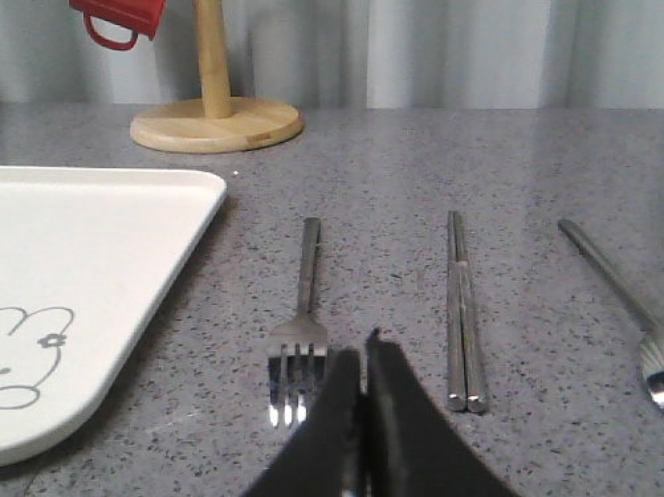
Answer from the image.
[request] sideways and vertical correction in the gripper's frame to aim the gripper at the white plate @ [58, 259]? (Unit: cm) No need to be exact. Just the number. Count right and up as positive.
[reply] (-17, -8)
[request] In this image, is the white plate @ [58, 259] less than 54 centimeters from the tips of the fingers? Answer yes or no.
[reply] Yes.
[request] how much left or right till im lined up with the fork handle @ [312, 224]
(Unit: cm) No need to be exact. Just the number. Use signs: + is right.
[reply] -3
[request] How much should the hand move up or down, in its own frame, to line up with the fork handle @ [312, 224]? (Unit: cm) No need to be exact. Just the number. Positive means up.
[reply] -7
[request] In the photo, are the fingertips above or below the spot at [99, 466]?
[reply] Above.
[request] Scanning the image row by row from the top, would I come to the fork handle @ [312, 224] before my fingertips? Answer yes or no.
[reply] Yes.
